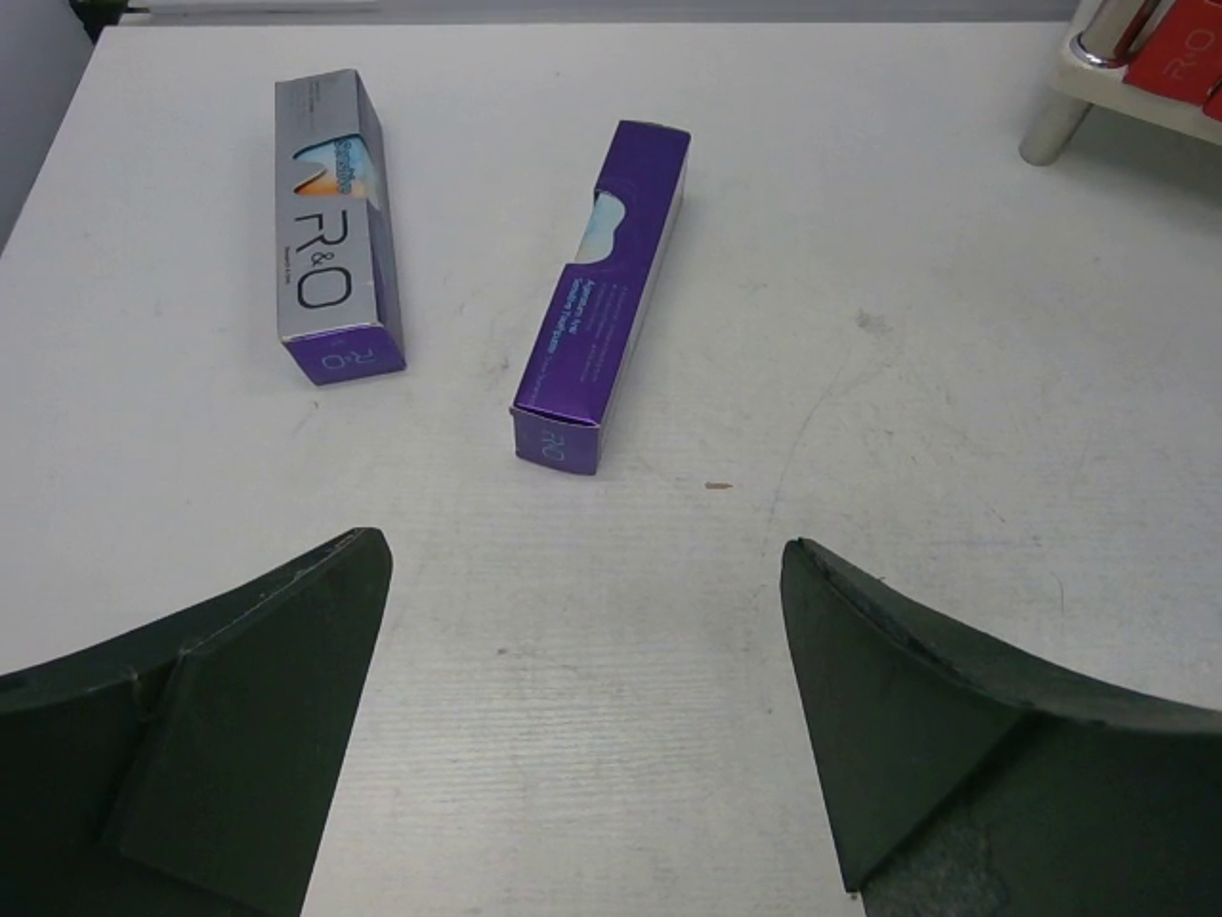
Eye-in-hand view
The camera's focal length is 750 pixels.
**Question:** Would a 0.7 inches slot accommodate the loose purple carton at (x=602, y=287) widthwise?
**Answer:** No

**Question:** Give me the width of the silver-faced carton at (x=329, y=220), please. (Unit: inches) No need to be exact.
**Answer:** About 2 inches

